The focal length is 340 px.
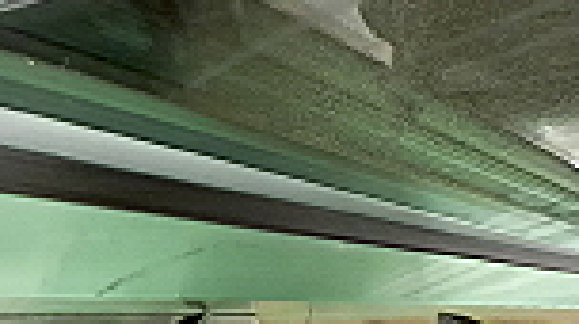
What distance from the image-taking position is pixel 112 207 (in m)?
0.115

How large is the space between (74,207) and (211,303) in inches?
4.00

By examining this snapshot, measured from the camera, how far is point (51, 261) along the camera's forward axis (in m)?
0.121

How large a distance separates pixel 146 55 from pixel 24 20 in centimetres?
3.2

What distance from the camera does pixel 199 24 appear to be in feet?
0.386

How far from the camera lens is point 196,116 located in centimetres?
11.9

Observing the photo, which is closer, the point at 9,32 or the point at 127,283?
the point at 9,32

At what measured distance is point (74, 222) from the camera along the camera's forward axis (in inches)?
4.48

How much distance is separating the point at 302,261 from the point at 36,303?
0.375ft

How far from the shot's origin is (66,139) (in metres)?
0.109

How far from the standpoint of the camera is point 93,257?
12.6 cm

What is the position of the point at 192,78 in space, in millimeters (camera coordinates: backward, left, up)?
(-119, 34, 29)

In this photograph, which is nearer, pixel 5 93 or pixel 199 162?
pixel 5 93

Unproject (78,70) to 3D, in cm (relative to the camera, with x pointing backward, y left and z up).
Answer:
(-10.2, 6.4, 2.8)

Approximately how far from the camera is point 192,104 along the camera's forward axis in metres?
0.118

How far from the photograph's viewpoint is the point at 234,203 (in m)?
0.144

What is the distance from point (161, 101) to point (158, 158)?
2.2cm

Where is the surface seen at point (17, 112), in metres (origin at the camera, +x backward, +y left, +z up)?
(-0.098, 0.080, 0.015)

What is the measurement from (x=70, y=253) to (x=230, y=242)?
0.059 m

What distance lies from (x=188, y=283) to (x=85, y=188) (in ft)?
0.229
